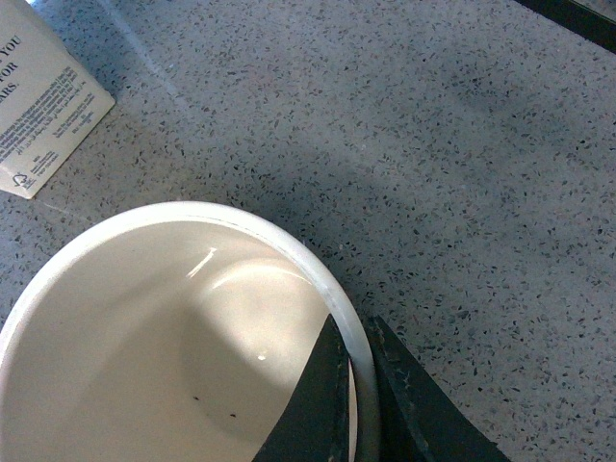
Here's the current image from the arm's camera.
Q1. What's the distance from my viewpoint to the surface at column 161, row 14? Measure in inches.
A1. Around 9.4 inches.

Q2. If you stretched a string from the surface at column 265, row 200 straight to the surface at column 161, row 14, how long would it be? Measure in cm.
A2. Around 14.6 centimetres.

